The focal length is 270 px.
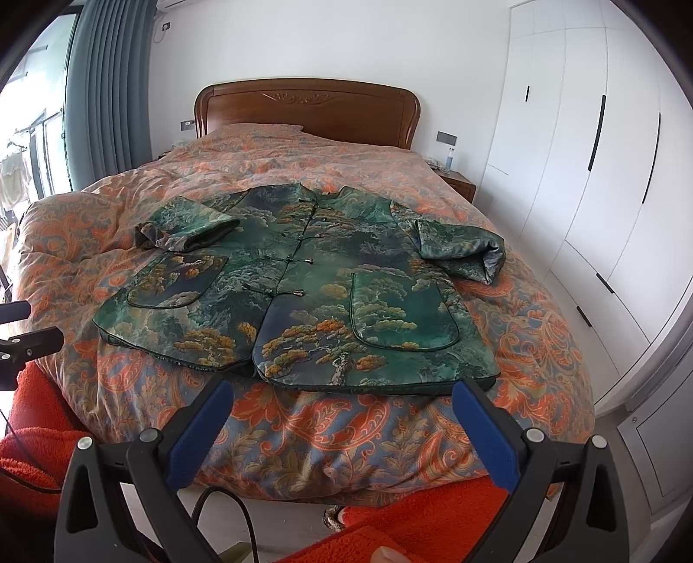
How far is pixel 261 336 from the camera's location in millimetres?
288

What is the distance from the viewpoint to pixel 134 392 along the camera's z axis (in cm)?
24.3

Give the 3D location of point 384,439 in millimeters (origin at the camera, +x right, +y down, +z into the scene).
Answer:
(44, 145, 245)

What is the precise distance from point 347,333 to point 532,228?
2.001m

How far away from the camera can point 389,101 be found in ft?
5.700

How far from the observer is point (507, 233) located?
74.46 inches

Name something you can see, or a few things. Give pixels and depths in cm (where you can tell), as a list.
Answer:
- nightstand (455, 182)
- wooden headboard (308, 108): 173.1 cm
- grey curtain (100, 100)

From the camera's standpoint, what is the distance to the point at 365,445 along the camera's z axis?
0.243 metres

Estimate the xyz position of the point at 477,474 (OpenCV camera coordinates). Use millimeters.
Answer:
(156, 203, 229)

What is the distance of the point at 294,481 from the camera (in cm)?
24.1

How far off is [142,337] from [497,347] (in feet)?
1.638

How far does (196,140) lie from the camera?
1425 mm

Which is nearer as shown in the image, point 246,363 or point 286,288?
point 246,363

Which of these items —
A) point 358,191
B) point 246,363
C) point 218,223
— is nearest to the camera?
point 246,363

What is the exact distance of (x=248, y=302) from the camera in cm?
32.8

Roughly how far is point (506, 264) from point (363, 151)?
1.345 meters

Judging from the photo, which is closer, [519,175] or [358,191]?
[358,191]

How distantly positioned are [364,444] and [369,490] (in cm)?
10.1
